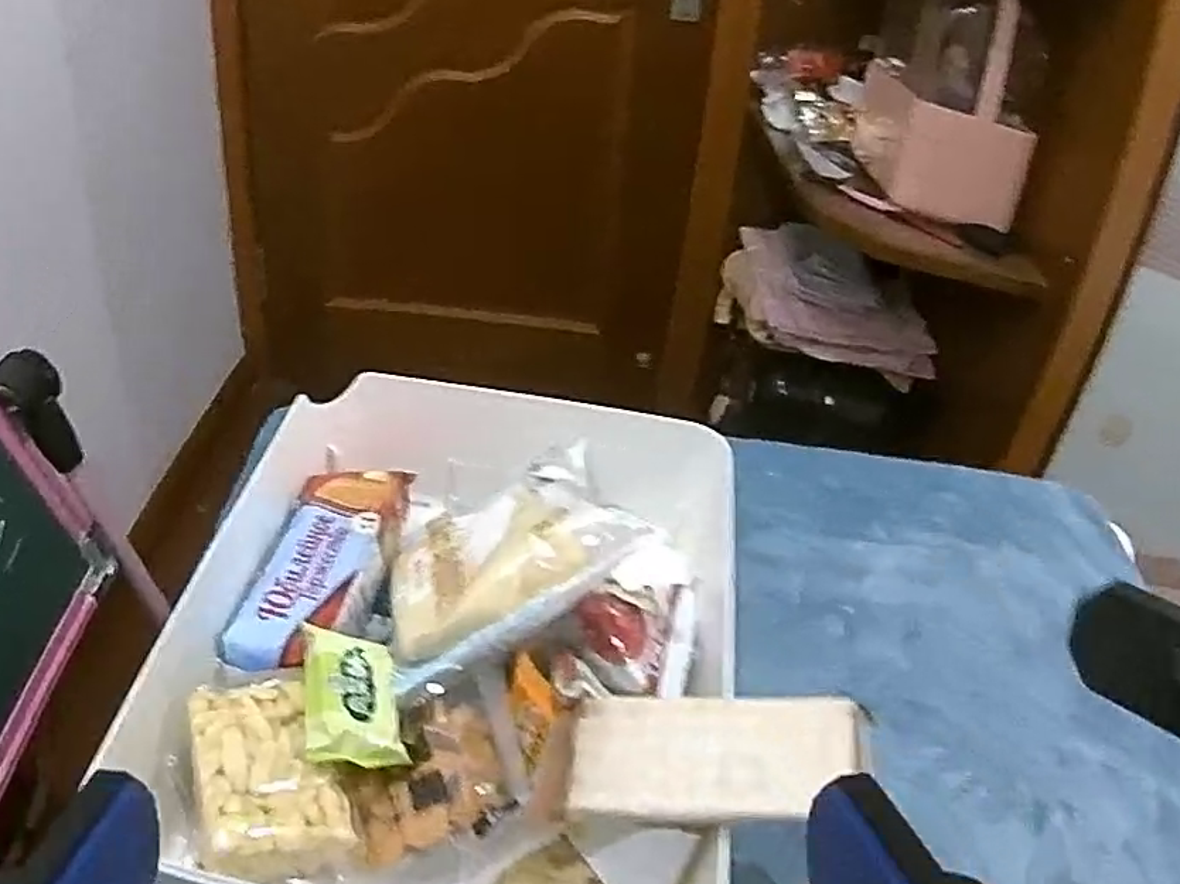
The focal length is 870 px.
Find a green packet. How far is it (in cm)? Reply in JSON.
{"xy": [348, 678], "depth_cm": 37.4}
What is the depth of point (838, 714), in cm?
30.9
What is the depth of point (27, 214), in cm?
92.1
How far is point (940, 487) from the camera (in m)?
0.587
